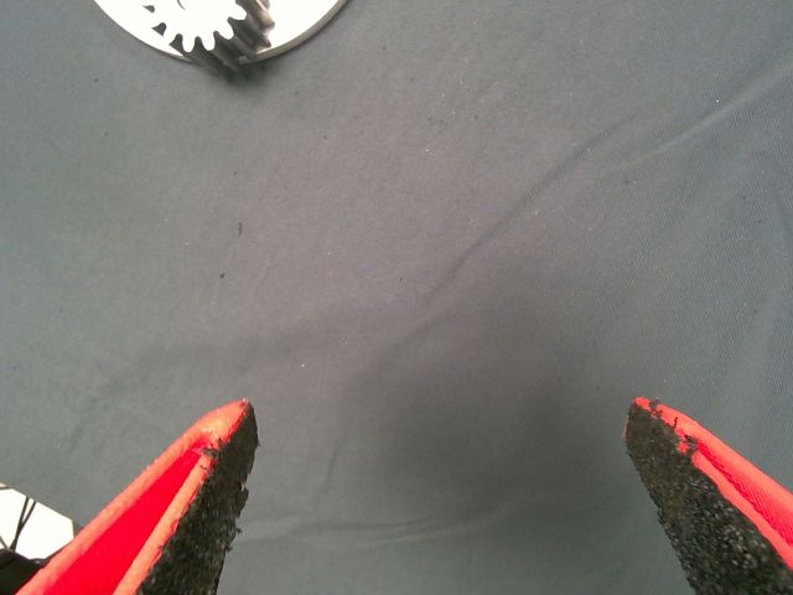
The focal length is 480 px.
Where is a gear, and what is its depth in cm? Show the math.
Location: (218, 34)
Opposite edges: (164, 37), (267, 37)
Size in the image = 267 - 164 = 103 px
Real size ≈ 3.9 cm
Depth = focal length · real size / size in the image = 480 · 3.9 / 103 = 18.2 cm
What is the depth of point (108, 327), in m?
0.224
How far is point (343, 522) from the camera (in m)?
0.229
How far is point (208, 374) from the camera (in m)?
0.223
